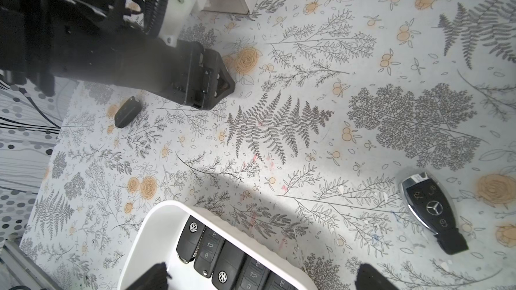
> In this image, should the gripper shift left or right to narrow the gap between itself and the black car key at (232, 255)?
left
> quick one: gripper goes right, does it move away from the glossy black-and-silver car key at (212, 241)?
Yes
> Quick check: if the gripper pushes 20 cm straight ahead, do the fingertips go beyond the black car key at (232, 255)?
Yes
